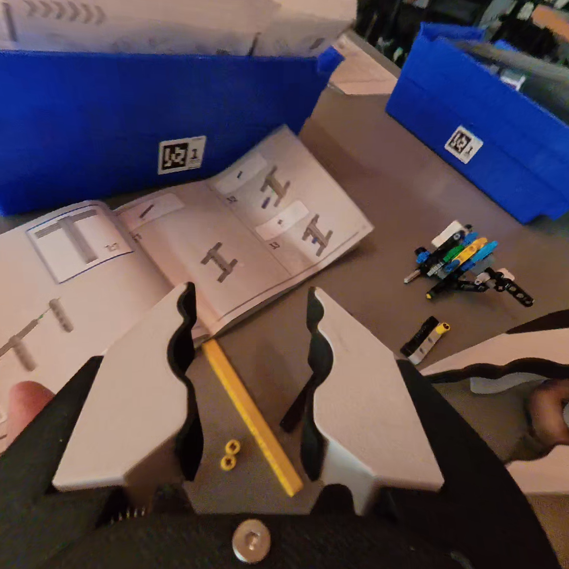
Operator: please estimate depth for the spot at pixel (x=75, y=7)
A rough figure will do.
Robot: I'd say 16 centimetres.
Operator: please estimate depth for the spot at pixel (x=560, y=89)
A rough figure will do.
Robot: I'd say 44 centimetres.
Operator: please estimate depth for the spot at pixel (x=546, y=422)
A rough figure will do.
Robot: I'd say 24 centimetres.
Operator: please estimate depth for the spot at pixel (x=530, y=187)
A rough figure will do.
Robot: I'd say 45 centimetres.
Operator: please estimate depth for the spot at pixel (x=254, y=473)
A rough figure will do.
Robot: I'd say 17 centimetres.
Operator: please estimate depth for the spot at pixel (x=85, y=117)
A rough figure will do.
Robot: I'd say 19 centimetres.
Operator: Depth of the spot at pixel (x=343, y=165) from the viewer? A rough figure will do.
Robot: Close to 41 centimetres.
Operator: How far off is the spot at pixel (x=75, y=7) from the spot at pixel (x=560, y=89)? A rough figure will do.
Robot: That's roughly 52 centimetres.
